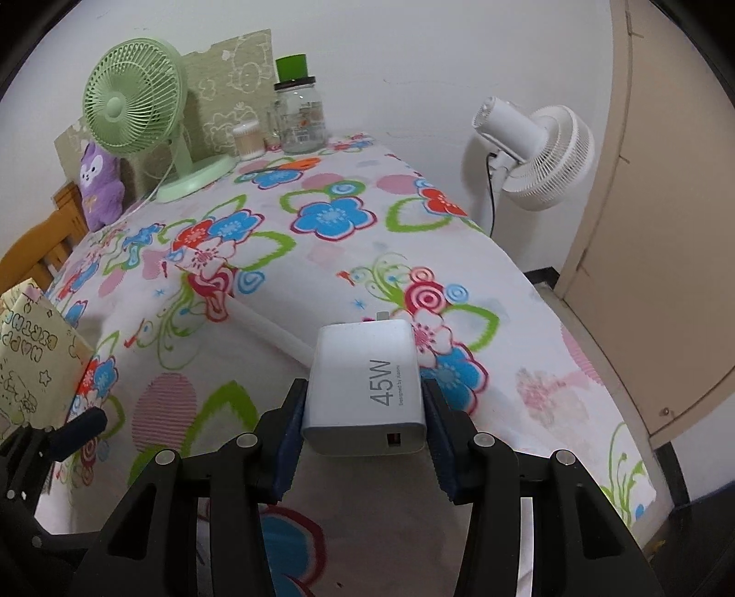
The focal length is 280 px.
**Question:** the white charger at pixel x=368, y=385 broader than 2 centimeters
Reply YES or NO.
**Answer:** YES

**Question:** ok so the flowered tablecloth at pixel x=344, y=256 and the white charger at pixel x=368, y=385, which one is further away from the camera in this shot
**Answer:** It's the flowered tablecloth.

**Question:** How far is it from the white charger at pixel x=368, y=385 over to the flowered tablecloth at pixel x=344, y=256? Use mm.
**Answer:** Best guess: 132 millimeters.

